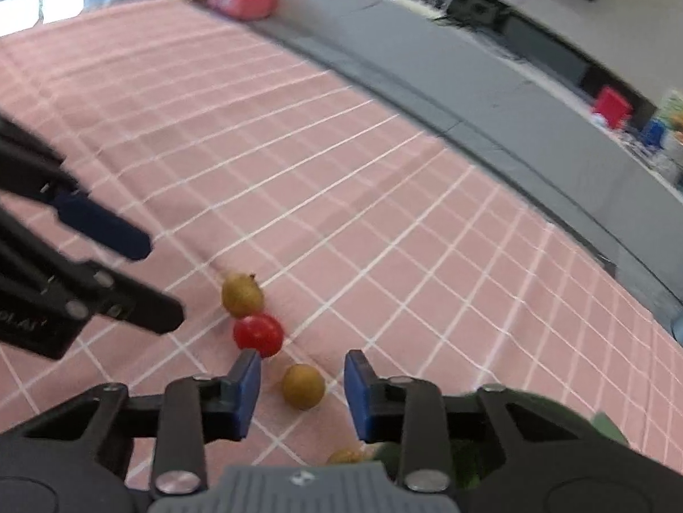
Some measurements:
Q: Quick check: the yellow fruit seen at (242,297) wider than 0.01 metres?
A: Yes.
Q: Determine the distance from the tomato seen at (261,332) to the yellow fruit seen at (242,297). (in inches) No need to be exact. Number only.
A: 1
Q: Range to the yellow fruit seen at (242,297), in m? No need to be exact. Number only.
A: 0.25
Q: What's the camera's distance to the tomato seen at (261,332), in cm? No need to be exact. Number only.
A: 24
